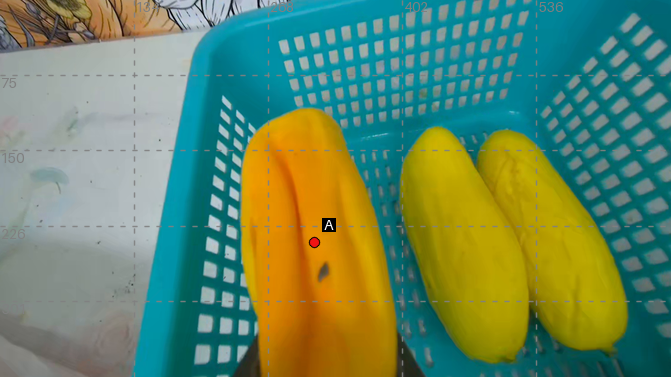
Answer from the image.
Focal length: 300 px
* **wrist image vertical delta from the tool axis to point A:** Up by 31 mm
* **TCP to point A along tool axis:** 6 mm
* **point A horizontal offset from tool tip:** Left by 5 mm
